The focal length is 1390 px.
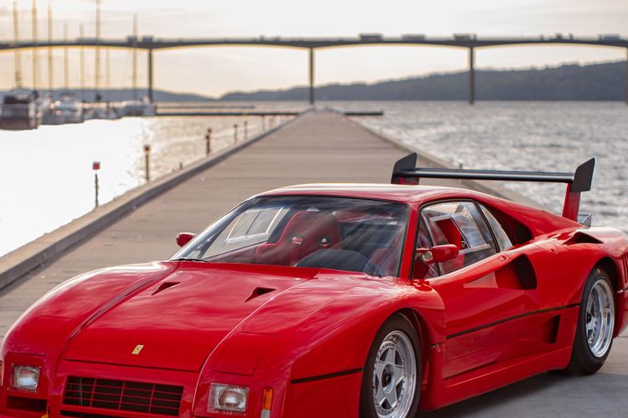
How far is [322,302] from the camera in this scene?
6.73 meters

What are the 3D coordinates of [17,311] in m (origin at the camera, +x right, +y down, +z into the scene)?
(-2.47, 0.86, 11.46)

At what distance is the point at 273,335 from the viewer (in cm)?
638

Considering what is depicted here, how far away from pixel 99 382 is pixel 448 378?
1.93 meters

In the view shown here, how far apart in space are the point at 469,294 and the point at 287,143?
152ft

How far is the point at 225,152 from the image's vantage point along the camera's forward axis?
1682 inches

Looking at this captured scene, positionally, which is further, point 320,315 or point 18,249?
point 18,249

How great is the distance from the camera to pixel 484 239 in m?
8.19

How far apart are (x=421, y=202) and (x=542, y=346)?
1281mm

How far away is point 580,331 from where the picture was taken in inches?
343

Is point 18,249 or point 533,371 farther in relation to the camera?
point 18,249

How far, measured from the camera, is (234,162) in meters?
38.5

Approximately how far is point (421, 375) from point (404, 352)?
0.20 m

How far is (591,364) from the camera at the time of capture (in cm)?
883

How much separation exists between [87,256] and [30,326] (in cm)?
894

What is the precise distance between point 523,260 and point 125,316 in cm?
258

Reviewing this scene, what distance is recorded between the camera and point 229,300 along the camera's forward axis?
6.87 metres

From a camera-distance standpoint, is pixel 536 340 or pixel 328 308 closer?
pixel 328 308

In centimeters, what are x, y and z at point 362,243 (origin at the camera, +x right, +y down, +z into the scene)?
(26, 19, 755)

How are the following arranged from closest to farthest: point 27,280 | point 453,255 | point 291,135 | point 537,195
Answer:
point 453,255
point 27,280
point 537,195
point 291,135

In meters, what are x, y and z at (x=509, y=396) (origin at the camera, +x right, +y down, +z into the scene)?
(1.17, 1.12, 8.26)

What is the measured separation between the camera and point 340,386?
6469 millimetres

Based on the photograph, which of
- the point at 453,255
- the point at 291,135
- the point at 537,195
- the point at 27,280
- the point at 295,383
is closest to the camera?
the point at 295,383
